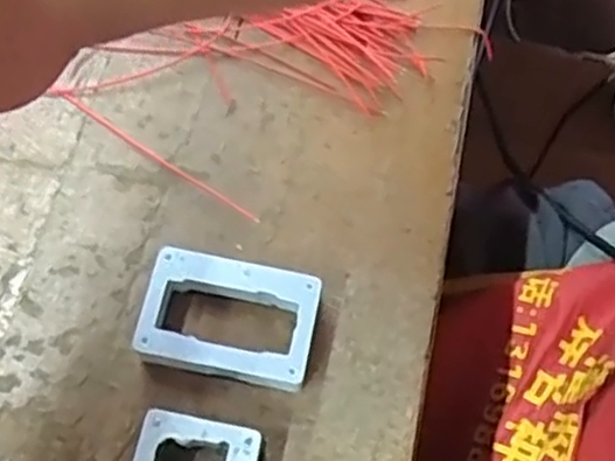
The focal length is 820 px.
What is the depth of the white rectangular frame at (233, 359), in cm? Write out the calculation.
Edge pixels: (142, 301), (313, 338)
Actual size ~ 6.3 cm
Apparent size = sqrt((313 - 142)**2 + (338 - 301)**2) = 175 px
Depth = focal length * actual size / apparent size = 820 * 6.3 / 175 = 29.5 cm
